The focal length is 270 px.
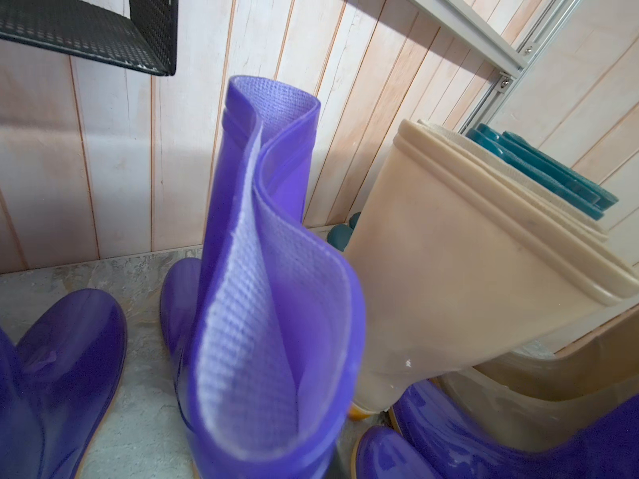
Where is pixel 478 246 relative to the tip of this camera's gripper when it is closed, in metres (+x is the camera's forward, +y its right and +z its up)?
(0.089, 0.110, 0.048)

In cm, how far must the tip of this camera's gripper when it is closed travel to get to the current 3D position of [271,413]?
2.2

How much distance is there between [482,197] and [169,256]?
0.37 meters

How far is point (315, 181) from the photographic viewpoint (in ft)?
1.66

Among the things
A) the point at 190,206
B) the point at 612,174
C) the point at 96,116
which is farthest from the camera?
the point at 612,174

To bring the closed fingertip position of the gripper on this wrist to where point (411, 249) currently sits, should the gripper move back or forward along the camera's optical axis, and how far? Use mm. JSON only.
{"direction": "forward", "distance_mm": 114}

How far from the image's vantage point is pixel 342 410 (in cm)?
7.1

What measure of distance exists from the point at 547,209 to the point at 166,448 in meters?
0.33

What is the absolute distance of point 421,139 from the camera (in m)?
0.20

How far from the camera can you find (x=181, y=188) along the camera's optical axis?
1.163 ft

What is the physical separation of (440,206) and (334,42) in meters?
0.29

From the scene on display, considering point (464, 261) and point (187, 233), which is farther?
point (187, 233)

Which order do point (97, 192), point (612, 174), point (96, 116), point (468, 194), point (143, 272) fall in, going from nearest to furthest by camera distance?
point (468, 194), point (96, 116), point (97, 192), point (143, 272), point (612, 174)

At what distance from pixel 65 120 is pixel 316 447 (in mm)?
338

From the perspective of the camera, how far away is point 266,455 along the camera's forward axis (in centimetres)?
6.3

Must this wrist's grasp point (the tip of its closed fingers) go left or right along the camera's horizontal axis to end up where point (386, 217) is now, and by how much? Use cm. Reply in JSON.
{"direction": "right", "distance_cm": 6.0}

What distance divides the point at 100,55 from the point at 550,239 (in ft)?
0.82

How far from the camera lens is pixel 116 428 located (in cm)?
21.8

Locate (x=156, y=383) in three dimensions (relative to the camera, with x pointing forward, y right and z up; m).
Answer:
(0.253, -0.164, -0.135)

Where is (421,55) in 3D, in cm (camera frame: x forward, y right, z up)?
(46.8, 16.9, 28.7)

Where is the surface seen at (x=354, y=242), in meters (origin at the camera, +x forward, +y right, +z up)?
(0.253, 0.032, -0.003)

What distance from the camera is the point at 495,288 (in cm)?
18.0

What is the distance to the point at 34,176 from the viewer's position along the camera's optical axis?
24.9 centimetres

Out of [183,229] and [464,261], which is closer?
[464,261]

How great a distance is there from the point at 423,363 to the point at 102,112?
37.5cm

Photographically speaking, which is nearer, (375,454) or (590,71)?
(375,454)

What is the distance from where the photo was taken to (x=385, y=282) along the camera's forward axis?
225mm
